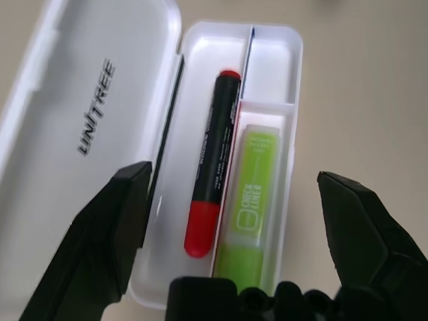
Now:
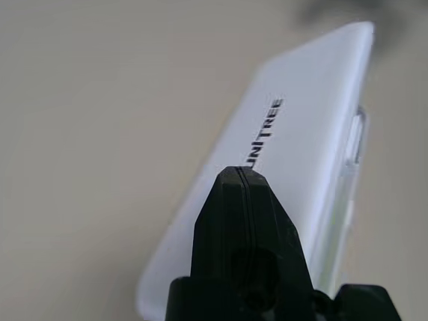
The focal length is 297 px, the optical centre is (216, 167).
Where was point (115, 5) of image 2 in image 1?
out of view
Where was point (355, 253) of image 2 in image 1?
[299, 197]
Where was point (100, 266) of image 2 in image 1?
hidden
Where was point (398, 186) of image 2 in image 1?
[333, 119]
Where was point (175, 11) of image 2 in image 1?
out of view
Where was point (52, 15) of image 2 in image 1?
out of view
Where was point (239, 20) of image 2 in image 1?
out of view
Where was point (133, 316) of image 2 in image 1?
[118, 307]
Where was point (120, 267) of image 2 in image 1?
hidden
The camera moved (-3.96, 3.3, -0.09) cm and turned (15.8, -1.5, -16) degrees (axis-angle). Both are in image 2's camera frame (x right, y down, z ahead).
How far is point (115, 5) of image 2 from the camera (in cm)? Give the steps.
In image 1: out of view, so can't triangulate
Depth by eye: about 33.9 cm
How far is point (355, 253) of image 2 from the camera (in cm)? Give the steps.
In image 1: (299, 197)
Lens distortion: small
Without the rotation = (299, 197) rotated by (-15.8, 1.5, 16) degrees = (290, 310)
Parallax in x = 290 - 355 = -65 px
Pixels from centre = 290 - 216 = 74 px
Depth = (focal length * move right - pixels from centre * move ahead) / parallax = (297 * (-3.96) - 74 * (-0.09)) / (-65) = (-1176.12 - (-6.66)) / (-65) = -1169.46 / (-65) = 18.0 cm
